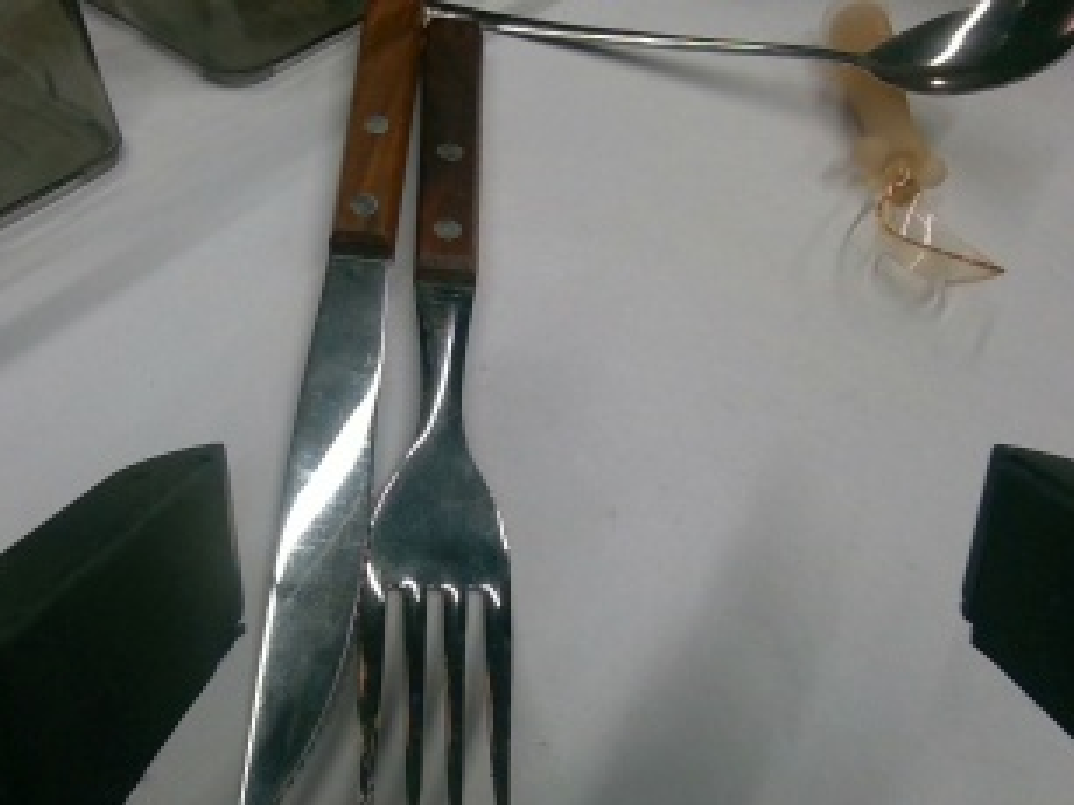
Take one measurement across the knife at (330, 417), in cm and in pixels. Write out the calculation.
Actual span ≈ 1.3 cm
Edge pixels: (298, 413), (371, 424)
Span in the image = √((371 − 298)² + (424 − 413)²) = 74 px
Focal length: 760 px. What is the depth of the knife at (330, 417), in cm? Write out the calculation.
Depth = focal length × actual span / span in the image = 760 × 1.3 / 74 = 13.4 cm
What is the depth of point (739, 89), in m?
0.229
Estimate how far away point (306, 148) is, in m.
0.185
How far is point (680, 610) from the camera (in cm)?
13.0
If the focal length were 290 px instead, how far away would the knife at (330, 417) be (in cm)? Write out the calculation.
Depth = focal length × actual span / span in the image = 290 × 1.3 / 74 = 5.1 cm
